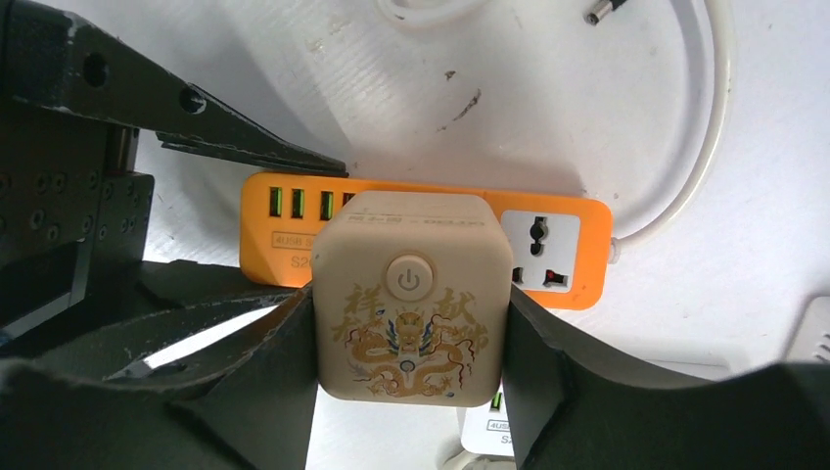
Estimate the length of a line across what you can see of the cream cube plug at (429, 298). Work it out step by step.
Real size ≈ 5.2 cm
Edge pixels: (313, 292), (508, 303)
Size in pixels = √((508 - 313)² + (303 - 292)²) = 195 px
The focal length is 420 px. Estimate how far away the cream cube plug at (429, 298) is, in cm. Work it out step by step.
Distance = focal length × real size / size in pixels = 420 × 5.2 / 195 = 11.2 cm
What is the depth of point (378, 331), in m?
0.113
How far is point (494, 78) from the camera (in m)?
0.193
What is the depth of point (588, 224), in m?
0.170
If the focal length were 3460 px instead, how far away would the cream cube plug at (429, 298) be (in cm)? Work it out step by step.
Distance = focal length × real size / size in pixels = 3460 × 5.2 / 195 = 92.3 cm
